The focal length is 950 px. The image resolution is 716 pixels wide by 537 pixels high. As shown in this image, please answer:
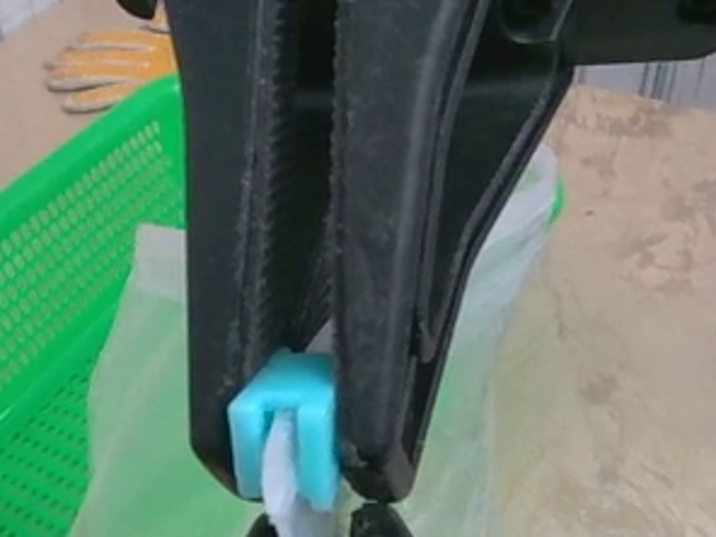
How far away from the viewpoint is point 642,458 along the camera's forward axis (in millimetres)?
484

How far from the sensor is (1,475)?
466 millimetres

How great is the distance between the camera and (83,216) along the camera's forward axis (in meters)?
0.53

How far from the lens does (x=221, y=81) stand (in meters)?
0.09

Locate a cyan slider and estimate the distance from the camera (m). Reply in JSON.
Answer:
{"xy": [313, 453], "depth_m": 0.081}

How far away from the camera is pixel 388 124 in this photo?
0.267 ft

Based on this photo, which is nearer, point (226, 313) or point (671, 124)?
point (226, 313)

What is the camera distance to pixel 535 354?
0.54 meters

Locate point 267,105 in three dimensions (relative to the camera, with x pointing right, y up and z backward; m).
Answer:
(-0.008, 0.015, -0.086)

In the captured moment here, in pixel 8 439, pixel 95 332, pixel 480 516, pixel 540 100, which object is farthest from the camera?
pixel 95 332

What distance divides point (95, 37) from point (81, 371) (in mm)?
398

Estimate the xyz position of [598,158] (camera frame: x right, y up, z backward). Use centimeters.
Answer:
(17.2, 8.0, -68.4)

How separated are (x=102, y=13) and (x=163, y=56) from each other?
0.13 metres

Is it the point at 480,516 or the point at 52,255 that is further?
the point at 52,255

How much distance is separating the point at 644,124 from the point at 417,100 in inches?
26.64

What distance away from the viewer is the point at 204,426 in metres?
0.08

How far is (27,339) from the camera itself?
0.51 metres

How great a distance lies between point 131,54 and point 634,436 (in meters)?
0.52
